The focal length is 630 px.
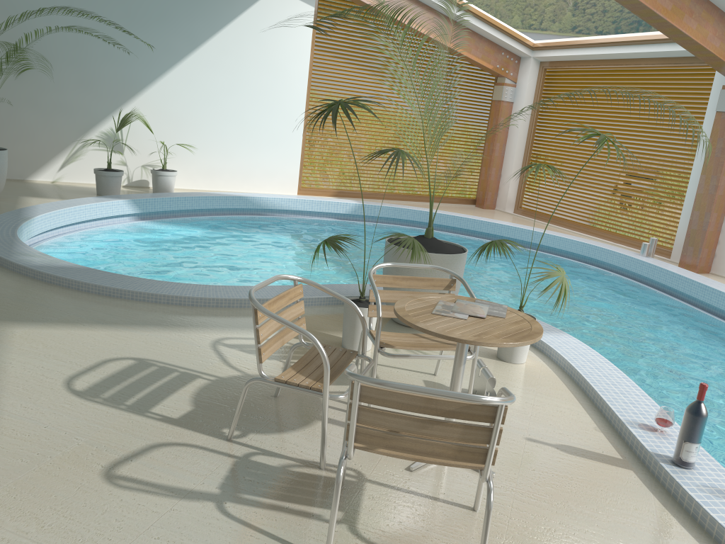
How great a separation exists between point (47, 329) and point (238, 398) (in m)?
1.52

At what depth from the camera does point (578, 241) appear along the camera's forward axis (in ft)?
32.5

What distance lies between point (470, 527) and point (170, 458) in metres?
1.34

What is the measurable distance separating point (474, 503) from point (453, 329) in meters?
0.75

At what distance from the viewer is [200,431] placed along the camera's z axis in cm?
306

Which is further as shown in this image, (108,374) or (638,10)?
(638,10)

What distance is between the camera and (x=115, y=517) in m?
2.37

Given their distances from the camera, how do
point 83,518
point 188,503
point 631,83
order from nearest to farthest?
point 83,518 < point 188,503 < point 631,83

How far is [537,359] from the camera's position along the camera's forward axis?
4610 mm

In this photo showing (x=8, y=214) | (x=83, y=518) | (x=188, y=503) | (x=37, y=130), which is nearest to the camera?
(x=83, y=518)

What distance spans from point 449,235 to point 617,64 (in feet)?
13.2

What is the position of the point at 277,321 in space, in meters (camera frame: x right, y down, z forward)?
(-0.38, 0.22, 2.78)

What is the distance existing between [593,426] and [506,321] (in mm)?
1144

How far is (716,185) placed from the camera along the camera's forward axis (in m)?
8.49

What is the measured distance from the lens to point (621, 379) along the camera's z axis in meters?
4.20

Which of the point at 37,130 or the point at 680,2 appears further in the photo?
the point at 37,130

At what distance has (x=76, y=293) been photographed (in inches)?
190

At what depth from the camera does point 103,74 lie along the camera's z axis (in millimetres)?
9670

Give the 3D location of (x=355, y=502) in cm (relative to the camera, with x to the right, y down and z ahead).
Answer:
(-3, 97, 264)

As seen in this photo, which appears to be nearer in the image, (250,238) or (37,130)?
(250,238)

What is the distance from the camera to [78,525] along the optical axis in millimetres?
2305

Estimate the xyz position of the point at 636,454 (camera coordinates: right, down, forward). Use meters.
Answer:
(1.46, 0.97, 3.34)

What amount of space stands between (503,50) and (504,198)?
9.49 feet
